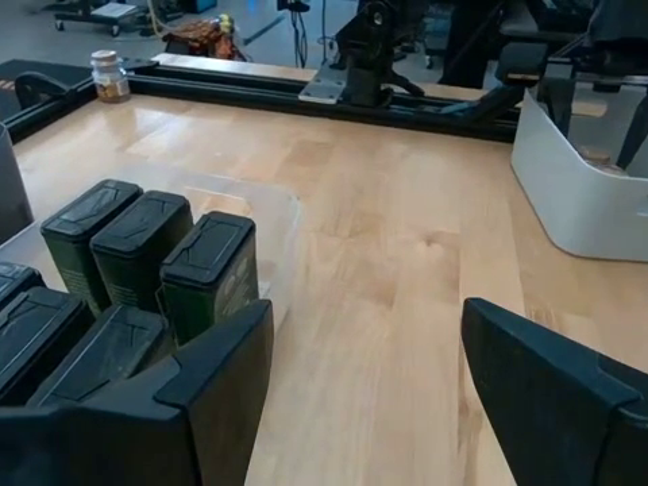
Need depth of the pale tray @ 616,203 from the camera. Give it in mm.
325 millimetres
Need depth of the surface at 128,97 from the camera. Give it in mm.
602 millimetres
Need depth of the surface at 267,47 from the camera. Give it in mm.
3359 millimetres
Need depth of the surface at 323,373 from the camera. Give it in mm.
269 millimetres
